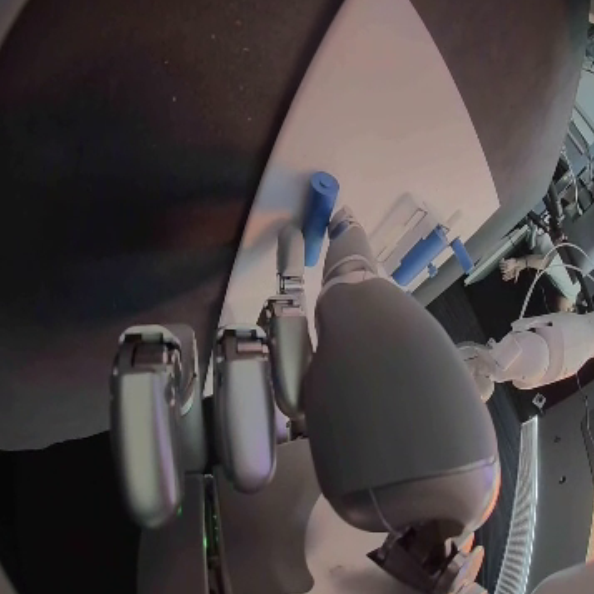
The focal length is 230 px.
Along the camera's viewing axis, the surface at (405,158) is 12 cm out.
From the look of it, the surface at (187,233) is 11 cm from the camera.
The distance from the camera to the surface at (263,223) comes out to 12 cm.
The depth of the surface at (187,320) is 16 cm.
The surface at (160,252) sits 11 cm from the camera.
